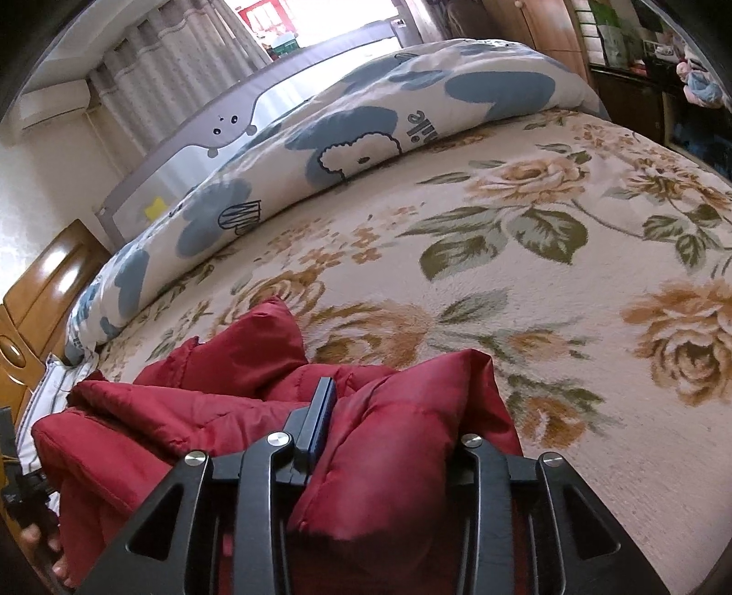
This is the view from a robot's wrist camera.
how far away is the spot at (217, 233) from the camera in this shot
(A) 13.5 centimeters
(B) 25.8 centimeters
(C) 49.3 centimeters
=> C
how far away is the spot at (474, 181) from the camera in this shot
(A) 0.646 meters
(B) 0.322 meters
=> B
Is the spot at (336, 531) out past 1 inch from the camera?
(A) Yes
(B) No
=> A
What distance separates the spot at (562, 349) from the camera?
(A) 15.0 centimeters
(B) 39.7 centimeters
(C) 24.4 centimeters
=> A
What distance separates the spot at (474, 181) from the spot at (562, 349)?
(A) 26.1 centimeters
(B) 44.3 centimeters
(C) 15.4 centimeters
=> A
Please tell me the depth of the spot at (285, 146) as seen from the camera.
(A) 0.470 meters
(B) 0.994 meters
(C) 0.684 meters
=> A
